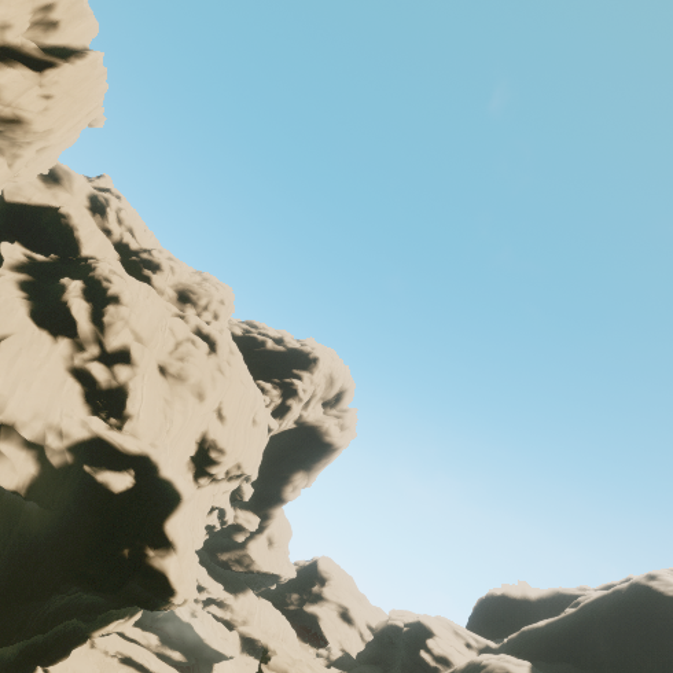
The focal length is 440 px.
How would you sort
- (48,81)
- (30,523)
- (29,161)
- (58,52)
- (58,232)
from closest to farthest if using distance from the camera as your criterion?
(30,523)
(48,81)
(58,52)
(29,161)
(58,232)

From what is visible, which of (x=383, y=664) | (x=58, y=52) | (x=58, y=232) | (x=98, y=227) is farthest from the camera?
(x=383, y=664)

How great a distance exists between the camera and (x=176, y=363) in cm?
3513

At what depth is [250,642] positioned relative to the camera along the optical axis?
2572 inches

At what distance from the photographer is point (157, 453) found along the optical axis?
2548cm

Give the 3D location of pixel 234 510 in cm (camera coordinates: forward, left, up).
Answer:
(6355, 1553, -2642)

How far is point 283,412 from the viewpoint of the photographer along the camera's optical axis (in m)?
59.1

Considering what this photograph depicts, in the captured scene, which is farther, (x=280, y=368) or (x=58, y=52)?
(x=280, y=368)

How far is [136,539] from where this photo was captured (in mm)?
22856

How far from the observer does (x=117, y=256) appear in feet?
152

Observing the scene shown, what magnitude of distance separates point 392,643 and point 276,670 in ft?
149

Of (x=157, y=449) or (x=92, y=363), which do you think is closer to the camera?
(x=157, y=449)

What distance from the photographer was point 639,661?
42.6 m

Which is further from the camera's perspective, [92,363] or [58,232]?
[58,232]

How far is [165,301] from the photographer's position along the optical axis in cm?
4484

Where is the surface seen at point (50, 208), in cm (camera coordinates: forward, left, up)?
(4359, 2806, 1227)

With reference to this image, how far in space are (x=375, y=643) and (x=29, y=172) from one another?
7108 centimetres

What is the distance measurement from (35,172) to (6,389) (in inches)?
811

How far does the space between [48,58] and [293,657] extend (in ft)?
135

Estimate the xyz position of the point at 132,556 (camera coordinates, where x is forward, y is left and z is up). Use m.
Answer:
(22.34, 11.03, -11.95)

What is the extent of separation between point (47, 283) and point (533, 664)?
198ft

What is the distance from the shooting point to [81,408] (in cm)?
2655

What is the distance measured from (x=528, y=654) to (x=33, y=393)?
56286 millimetres
